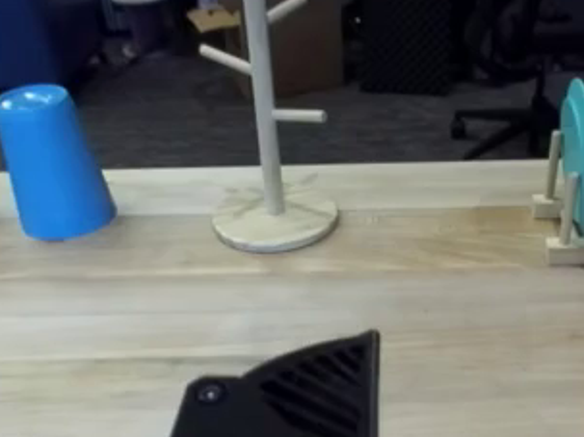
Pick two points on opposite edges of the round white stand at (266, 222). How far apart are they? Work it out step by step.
Actual span ≈ 9.8 cm
Edges: (215, 228), (337, 214)
Apparent span = √((337 - 215)² + (228 - 214)²) = 123 px
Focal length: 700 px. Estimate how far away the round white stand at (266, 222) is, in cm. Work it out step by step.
Depth = focal length × actual span / apparent span = 700 × 9.8 / 123 = 55.8 cm
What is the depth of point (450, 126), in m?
2.91
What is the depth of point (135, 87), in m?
3.35
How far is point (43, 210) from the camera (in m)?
0.55
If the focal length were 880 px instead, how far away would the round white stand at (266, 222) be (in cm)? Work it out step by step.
Depth = focal length × actual span / apparent span = 880 × 9.8 / 123 = 70.1 cm
